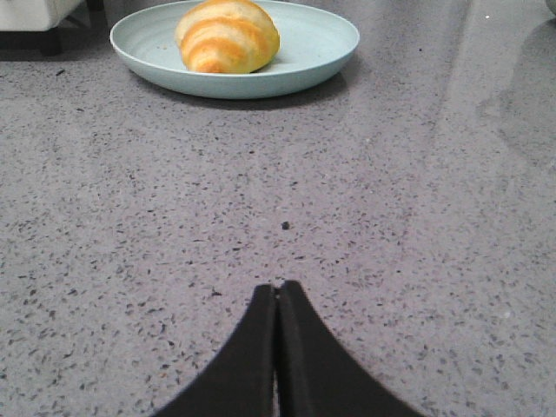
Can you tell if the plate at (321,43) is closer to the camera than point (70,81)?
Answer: no
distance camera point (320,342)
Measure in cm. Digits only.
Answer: 8.3
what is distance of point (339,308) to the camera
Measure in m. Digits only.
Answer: 0.163
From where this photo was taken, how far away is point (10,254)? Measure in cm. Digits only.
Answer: 18.1
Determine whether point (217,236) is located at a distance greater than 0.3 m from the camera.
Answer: no
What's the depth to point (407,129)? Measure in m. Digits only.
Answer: 0.278
